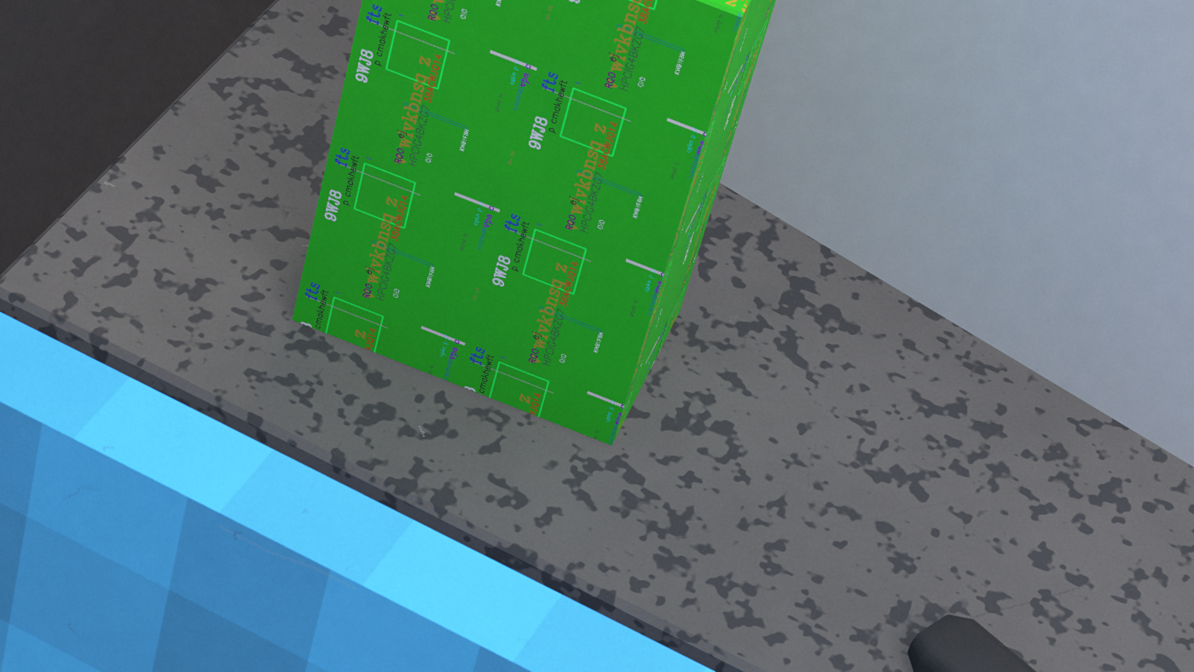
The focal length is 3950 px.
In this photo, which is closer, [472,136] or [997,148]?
[472,136]

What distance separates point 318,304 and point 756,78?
0.16 meters

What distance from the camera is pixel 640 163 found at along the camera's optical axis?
104.8cm

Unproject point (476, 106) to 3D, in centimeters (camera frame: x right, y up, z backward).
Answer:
(-3.2, 6.1, -105.4)

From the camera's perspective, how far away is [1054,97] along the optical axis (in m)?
1.12

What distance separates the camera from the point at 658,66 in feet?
3.37

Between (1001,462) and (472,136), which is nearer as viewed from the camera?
(472,136)

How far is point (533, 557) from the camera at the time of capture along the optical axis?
3.527 ft

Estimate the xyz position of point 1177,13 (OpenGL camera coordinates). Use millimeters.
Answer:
(159, 89, -1085)

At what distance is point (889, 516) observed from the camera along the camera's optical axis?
111.6 cm

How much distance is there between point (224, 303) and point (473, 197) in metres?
0.09

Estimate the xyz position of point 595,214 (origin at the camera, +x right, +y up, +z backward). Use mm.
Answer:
(0, 33, -1063)

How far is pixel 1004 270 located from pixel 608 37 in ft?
0.62

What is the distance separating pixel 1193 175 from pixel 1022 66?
2.29 inches

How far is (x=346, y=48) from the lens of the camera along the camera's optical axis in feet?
4.00

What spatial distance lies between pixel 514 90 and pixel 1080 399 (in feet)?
0.73

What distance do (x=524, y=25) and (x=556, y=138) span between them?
3.6cm

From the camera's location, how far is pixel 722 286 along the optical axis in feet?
3.85

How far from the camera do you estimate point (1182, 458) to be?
3.807 feet

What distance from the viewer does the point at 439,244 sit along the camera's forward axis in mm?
1087
